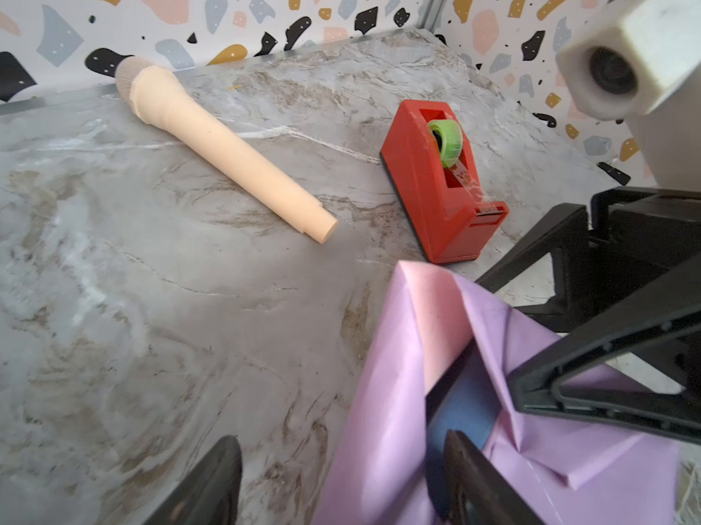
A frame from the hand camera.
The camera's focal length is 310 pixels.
What is the Euclidean distance between the beige toy microphone at (149, 87) and the green roll at (444, 127)?
A: 0.263 m
B: 1.053 m
C: 2.108 m
D: 0.526 m
A
Guess how far the green roll at (444, 127) is from the lens.
A: 0.125 m
B: 0.430 m
C: 0.189 m
D: 0.285 m
D
Estimate the actual length of the red tape dispenser at (425, 150).
A: 0.162 m
B: 0.475 m
C: 0.278 m
A
